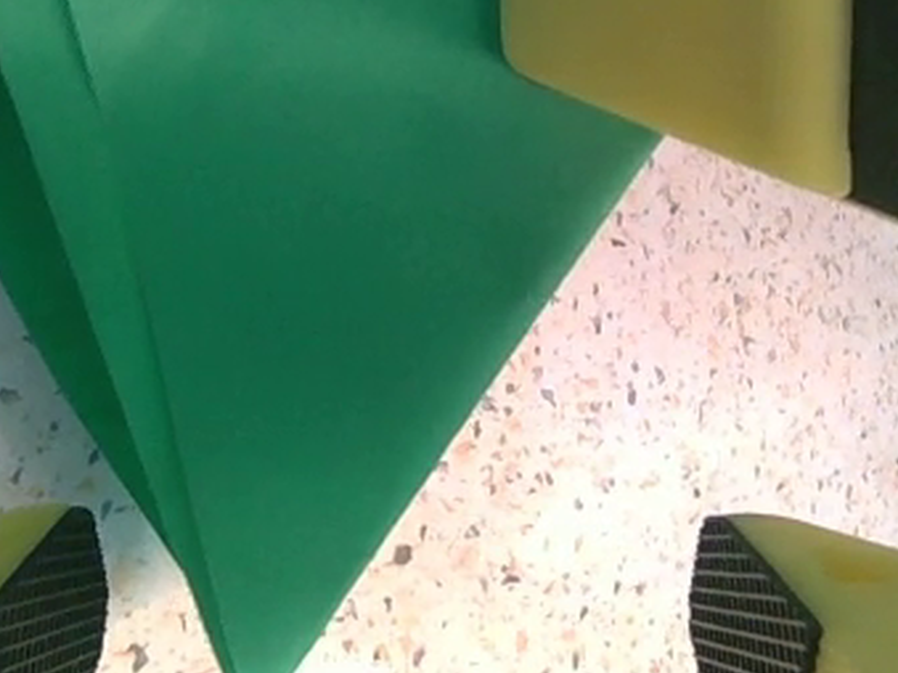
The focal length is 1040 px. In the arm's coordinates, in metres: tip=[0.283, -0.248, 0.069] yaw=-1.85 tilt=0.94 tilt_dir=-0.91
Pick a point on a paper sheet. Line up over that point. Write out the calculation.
Paper sheet: at (335, 80)
Where the gripper would land: (262, 540)
Offset right in the picture ≈ -0.003 m
Offset up in the picture ≈ 0.047 m
Picture right, in the arm's axes = (cos(yaw), sin(yaw)) = (cos(-1.85), sin(-1.85)) = (-0.276, -0.961)
Picture up, in the arm's axes = (-sin(yaw), cos(yaw)) = (0.961, -0.276)
Move = offset right × picture right + offset up × picture up = -0.003 × (-0.276, -0.961) + 0.047 × (0.961, -0.276) = (0.046, -0.010) m
Target = tip + move = (0.283, -0.248) + (0.046, -0.010) = (0.329, -0.258) m
Length of the move = √(0.046² + (-0.010)²) = 0.047 m
Lined up already (within 0.02 m)? 0.047 ≥ 0.02, so no
